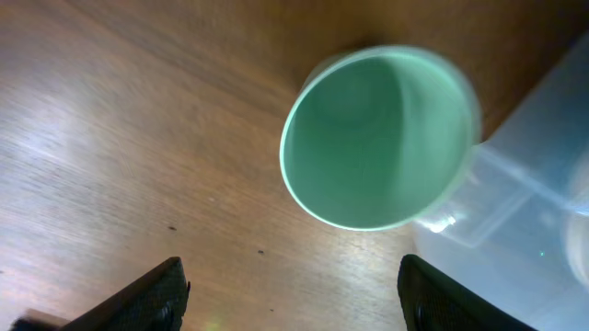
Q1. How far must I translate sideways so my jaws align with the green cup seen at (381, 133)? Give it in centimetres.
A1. 5cm right.

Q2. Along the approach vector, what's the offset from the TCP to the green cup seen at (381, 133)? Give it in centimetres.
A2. 10cm.

